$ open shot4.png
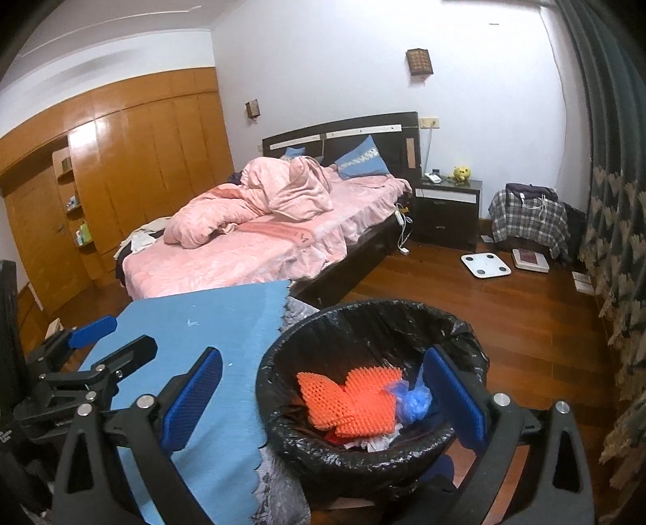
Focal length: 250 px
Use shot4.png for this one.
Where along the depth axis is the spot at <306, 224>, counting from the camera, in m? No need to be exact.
1.2
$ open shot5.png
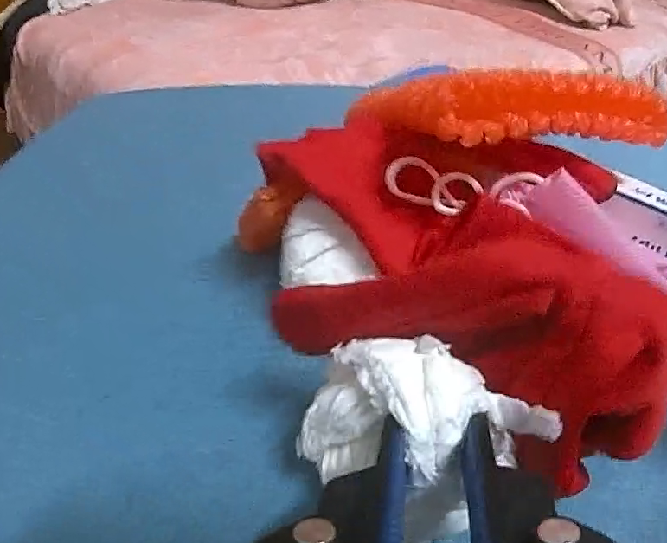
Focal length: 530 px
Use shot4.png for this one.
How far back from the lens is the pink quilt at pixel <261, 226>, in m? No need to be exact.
1.3
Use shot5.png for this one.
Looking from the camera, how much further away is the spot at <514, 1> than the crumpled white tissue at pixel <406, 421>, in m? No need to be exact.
0.9
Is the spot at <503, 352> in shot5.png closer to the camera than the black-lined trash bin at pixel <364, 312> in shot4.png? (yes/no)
yes
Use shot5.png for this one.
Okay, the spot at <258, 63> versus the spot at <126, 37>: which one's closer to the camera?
spot at <258, 63>
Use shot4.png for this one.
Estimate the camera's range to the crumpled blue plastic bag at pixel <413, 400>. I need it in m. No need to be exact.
0.3
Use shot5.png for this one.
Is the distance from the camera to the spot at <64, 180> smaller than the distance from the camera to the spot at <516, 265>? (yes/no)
no
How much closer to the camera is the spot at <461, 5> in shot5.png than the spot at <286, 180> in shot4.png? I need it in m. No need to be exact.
0.5
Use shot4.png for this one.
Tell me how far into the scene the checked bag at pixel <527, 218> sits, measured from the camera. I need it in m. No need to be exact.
1.3
